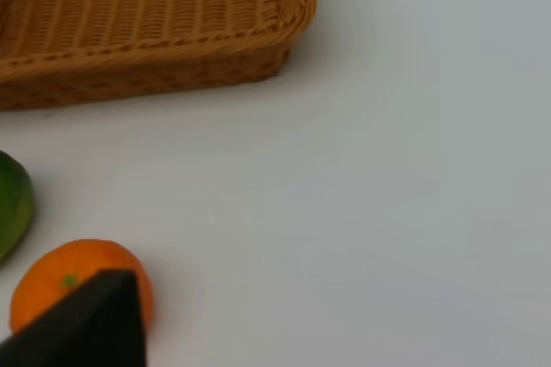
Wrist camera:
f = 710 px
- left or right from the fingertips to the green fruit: left
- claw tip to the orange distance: 0.305 m
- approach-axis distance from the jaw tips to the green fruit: 0.288 m
